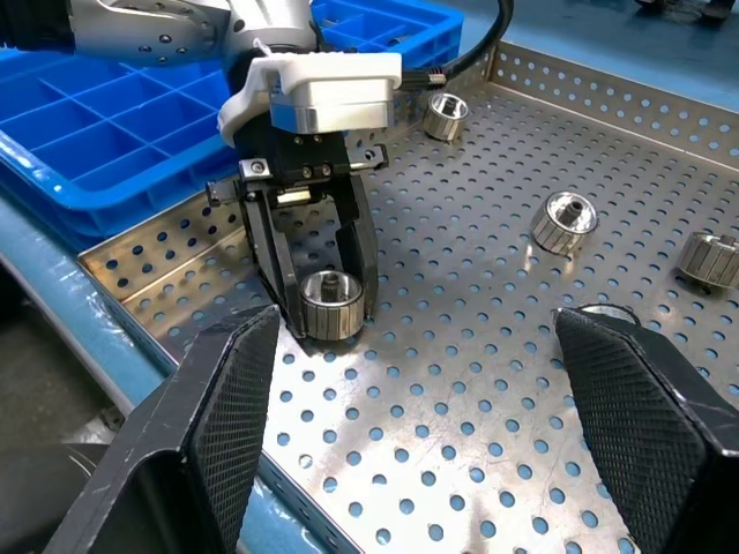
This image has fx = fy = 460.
- How far from the camera would you say point (614, 496) is? Tell me briefly.
- 7.9 centimetres, roughly.
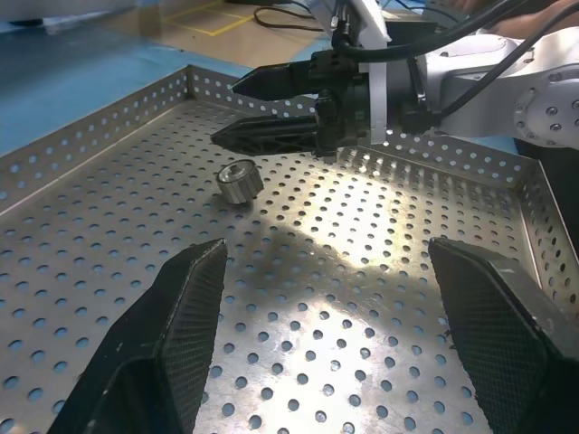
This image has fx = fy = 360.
- How far from the camera would you say point (289, 421) is? Tell me briefly.
- 17.4 centimetres, roughly.
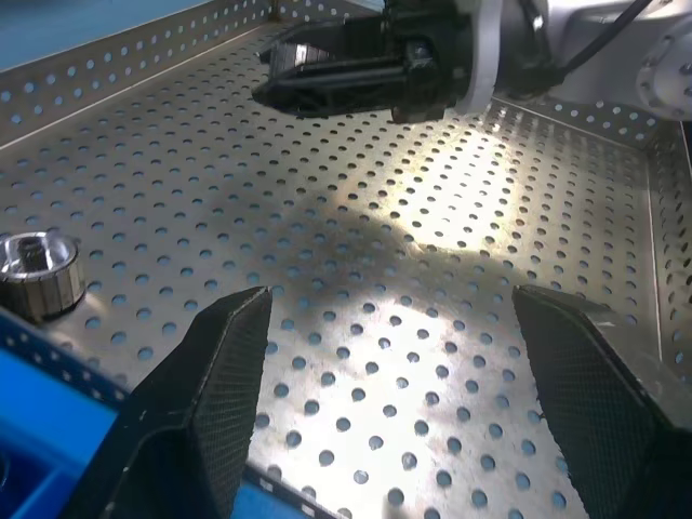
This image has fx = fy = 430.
- How far from the camera would you say point (207, 92) is? Tell me briefly.
- 33.5 centimetres, roughly.
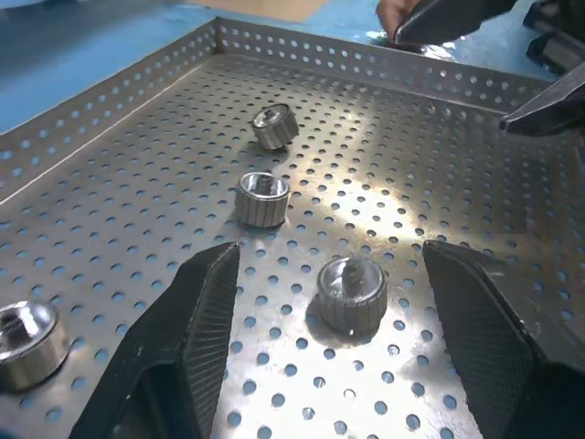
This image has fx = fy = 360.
- How far from the camera would you say point (473, 155) is? Tell me briefly.
- 29.9 centimetres, roughly.
